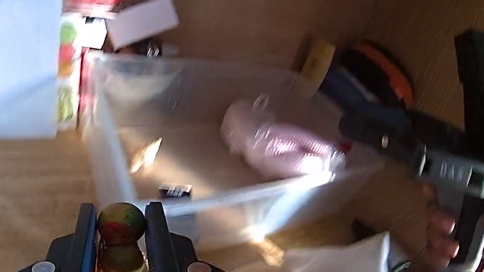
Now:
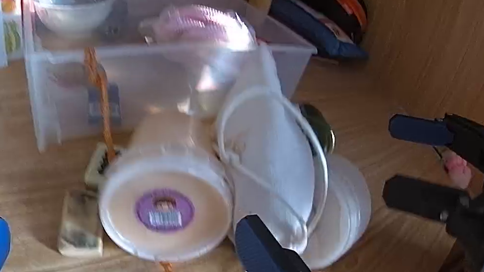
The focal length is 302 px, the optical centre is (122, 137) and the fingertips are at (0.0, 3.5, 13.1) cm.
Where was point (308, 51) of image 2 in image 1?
[376, 166]
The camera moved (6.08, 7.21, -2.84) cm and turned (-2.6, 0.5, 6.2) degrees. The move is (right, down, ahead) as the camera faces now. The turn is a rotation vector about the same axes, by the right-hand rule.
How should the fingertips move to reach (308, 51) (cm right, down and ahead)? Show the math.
In image 1: (376, 166)
Lens distortion: too large to triangulate
Estimated depth ≈ 23.3 cm
Right of the camera ≈ 17.3 cm
Down from the camera ≈ -8.0 cm
From the fingertips = (right, down, depth) - fingertips = (17.3, -8.0, 23.3) - (0.0, 3.5, 13.1) = (17.3, -11.5, 10.2) cm
If I closed now, would that point be between the fingertips? no
